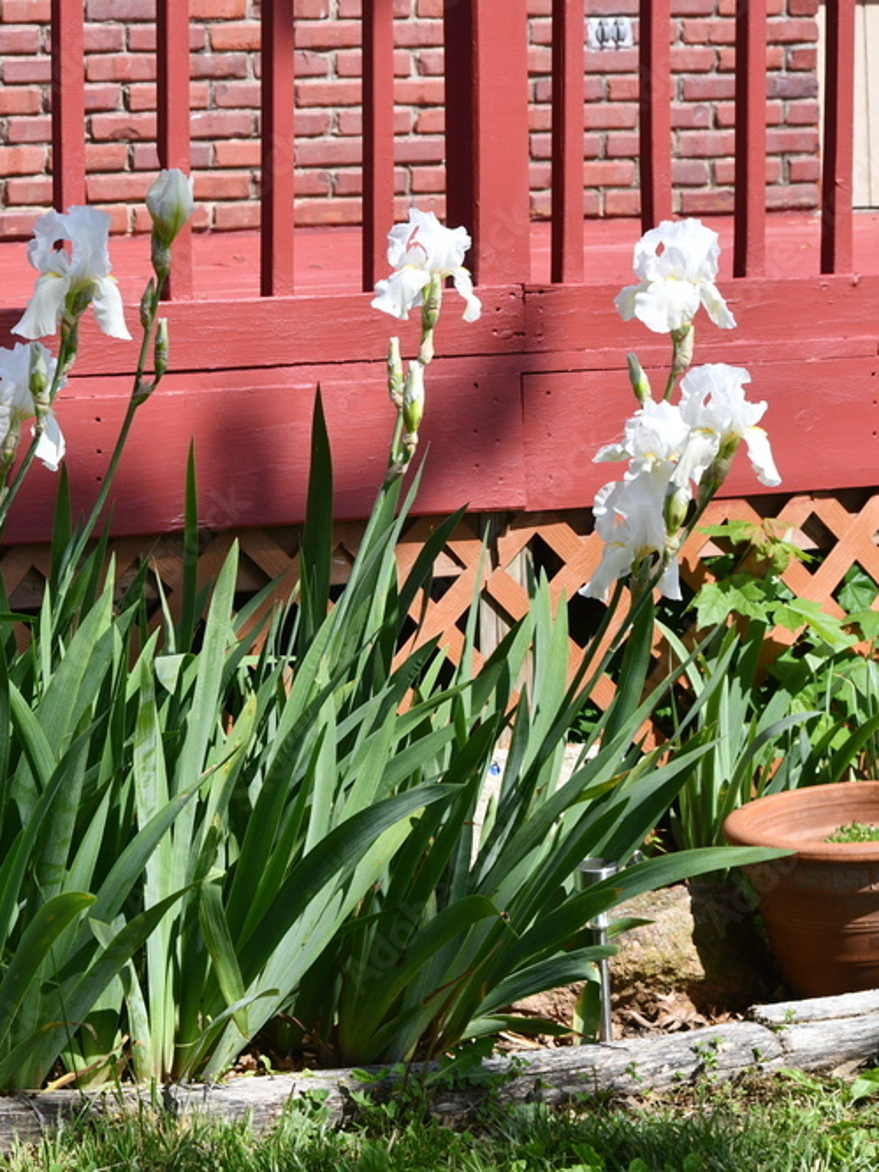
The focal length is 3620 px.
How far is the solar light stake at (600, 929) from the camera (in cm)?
500.4
